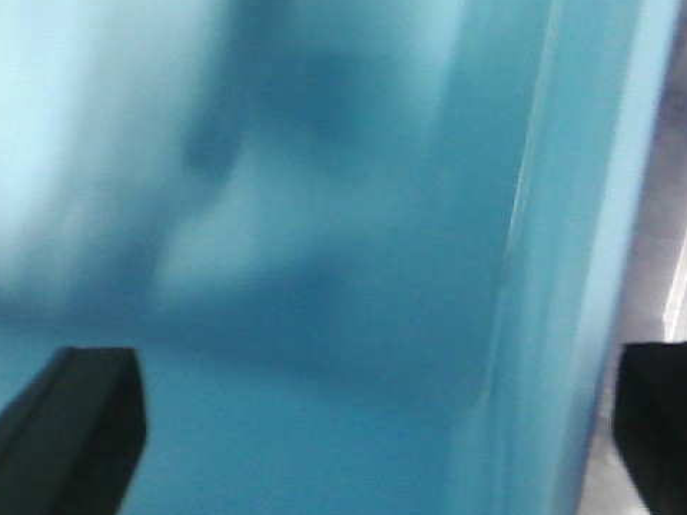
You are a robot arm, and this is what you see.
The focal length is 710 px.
[request] What's the camera depth reading for the spot at x=205, y=70, in cm?
[reply] 20.7 centimetres
[request] how far between the spot at x=2, y=223 and the spot at x=474, y=77
In cm, please.
[reply] 14.3 centimetres
[request] How far is it from the spot at x=621, y=233 over to the spot at x=205, y=70, in cm?
[reply] 13.8 centimetres
